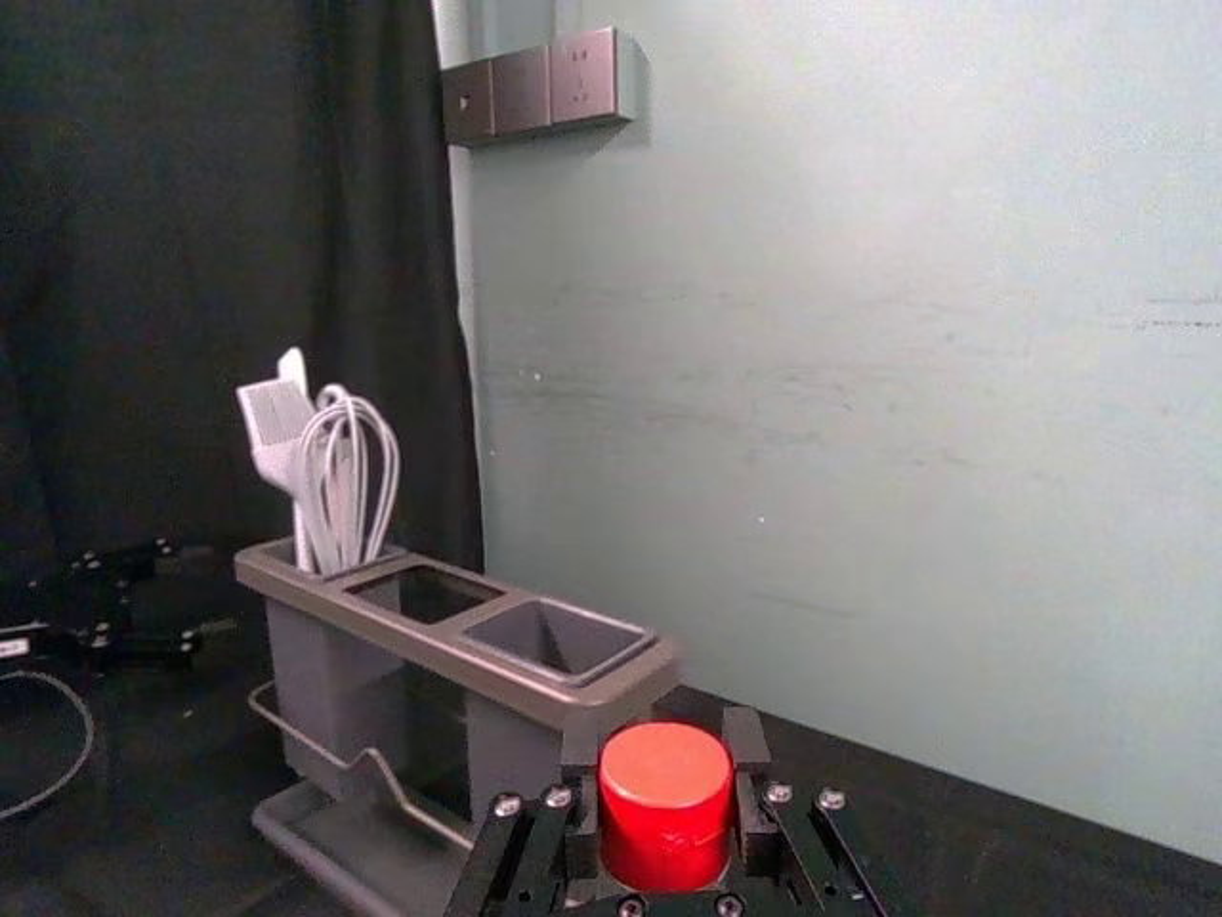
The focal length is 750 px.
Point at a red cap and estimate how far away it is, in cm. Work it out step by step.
Location: (663, 772)
Opposite edges: (602, 807), (730, 807)
Span in pixels = 730 - 602 = 128 px
Actual span ≈ 2.4 cm
Distance = focal length × actual span / span in pixels = 750 × 2.4 / 128 = 14.1 cm
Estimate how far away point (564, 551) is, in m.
1.017
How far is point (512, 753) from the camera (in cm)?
28.0
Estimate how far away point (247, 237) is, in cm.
86.4
